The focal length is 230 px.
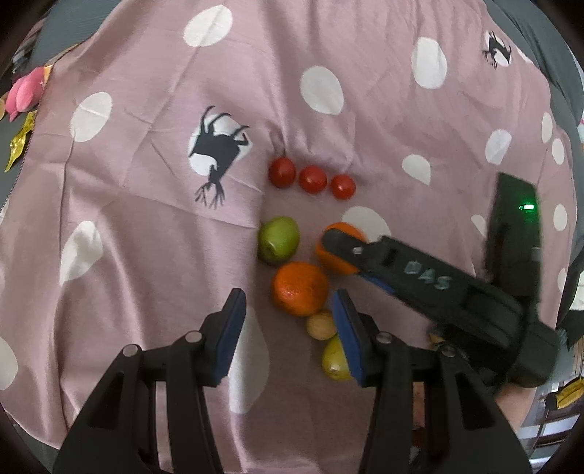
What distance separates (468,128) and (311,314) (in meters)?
0.347

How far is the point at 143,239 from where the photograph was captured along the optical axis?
15.8 centimetres

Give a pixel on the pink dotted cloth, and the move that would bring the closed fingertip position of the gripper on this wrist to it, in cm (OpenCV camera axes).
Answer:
[146,255], offset (-11.7, -2.1, 2.2)

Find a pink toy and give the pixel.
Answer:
(25, 90)

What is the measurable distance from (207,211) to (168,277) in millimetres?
65

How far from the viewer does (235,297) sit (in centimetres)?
10.0

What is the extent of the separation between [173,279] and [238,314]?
0.088 meters

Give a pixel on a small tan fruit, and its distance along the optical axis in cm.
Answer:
(320, 327), 15.2 cm

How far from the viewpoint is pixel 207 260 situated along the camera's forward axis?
169mm

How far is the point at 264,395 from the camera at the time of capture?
0.405ft

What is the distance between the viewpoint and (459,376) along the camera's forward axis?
0.051 m

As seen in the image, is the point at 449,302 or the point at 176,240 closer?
the point at 449,302

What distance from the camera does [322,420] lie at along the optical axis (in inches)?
5.07

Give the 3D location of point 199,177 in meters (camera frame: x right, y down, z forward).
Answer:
(-0.084, -0.055, 0.185)

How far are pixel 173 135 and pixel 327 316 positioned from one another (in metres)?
0.225

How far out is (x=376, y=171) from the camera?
0.798 feet

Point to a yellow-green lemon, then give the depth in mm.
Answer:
(333, 359), 138 mm

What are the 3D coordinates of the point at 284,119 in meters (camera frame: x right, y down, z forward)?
(-0.008, -0.117, 0.199)

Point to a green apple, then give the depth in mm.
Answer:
(278, 244), 165 mm

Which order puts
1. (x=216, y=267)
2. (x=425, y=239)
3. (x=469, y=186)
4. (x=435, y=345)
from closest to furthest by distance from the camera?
(x=216, y=267) < (x=435, y=345) < (x=425, y=239) < (x=469, y=186)

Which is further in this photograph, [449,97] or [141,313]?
[449,97]

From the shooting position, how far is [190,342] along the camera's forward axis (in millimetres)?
70
